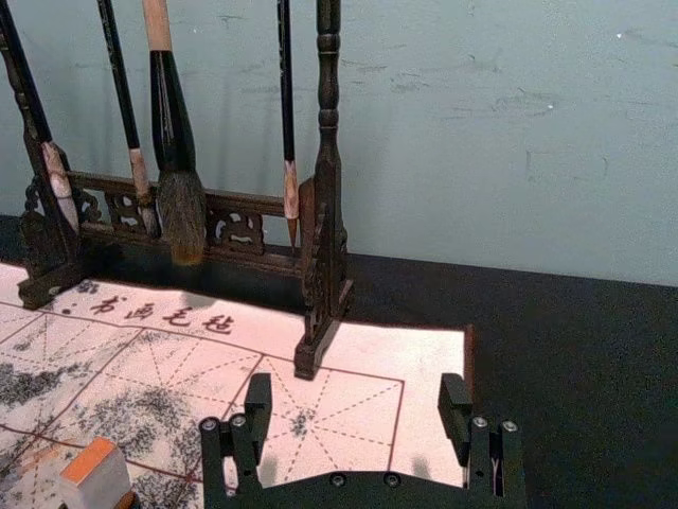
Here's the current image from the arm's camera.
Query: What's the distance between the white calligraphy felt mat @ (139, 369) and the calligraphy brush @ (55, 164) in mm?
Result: 173 mm
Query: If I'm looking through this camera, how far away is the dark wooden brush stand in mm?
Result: 363 mm
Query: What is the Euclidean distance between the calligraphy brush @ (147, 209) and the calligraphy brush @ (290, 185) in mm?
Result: 124 mm
